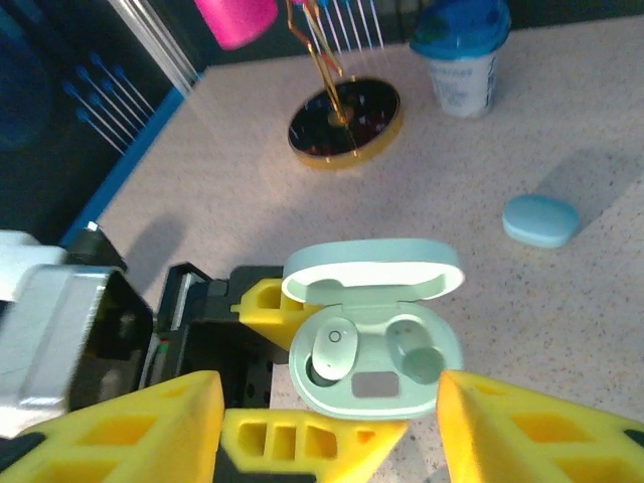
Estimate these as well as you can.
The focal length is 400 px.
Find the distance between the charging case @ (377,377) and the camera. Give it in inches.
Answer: About 5.2 inches.
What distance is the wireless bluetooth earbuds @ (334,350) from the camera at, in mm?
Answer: Depth: 136 millimeters.
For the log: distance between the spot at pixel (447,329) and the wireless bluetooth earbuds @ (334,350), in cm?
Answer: Looks like 4.1 centimeters.
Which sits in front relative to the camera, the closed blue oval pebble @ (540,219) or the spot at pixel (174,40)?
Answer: The closed blue oval pebble @ (540,219), it seems.
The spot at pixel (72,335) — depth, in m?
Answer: 0.098 meters, roughly.
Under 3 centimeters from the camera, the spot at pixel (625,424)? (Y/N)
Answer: N
